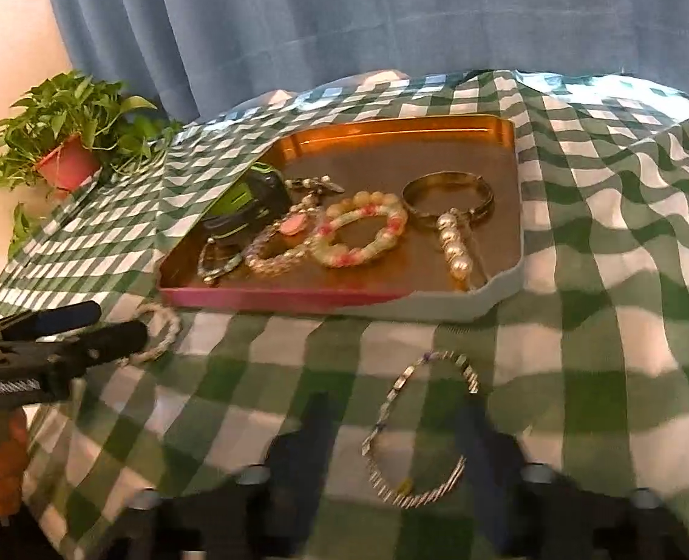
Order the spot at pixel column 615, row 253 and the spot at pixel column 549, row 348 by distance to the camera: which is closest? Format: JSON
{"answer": "spot at pixel column 549, row 348"}

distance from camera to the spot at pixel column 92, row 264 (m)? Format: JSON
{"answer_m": 0.370}

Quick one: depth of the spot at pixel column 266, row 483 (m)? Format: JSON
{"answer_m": 0.076}

